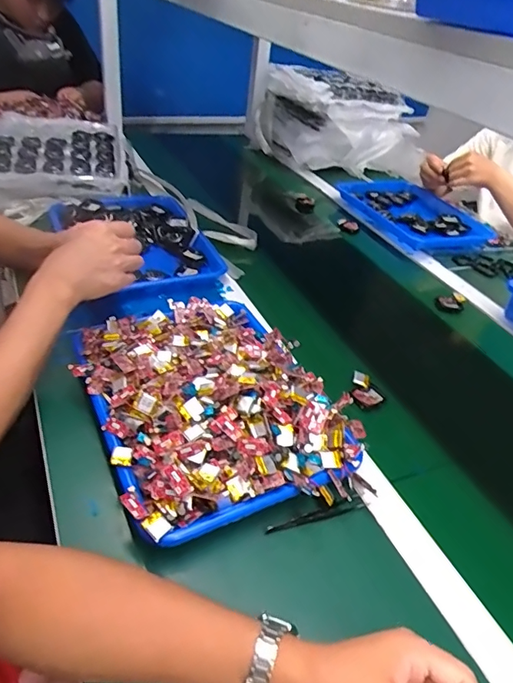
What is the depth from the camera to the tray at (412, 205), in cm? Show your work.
Opposite edges: (346, 182), (472, 251)
Actual span across the line of sight ≈ 34.2 cm
Span in the image = √((472 - 346)² + (251 - 182)²) = 144 px
Focal length ≈ 490 px
Distance = focal length × actual span / span in the image = 490 × 34.2 / 144 = 116.4 cm
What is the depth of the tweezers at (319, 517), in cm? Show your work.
Opposite edges: (264, 533), (361, 501)
Actual span across the line of sight ≈ 10.5 cm
Span in the image = √((361 - 264)² + (533 - 501)²) = 102 px
Distance = focal length × actual span / span in the image = 490 × 10.5 / 102 = 50.4 cm
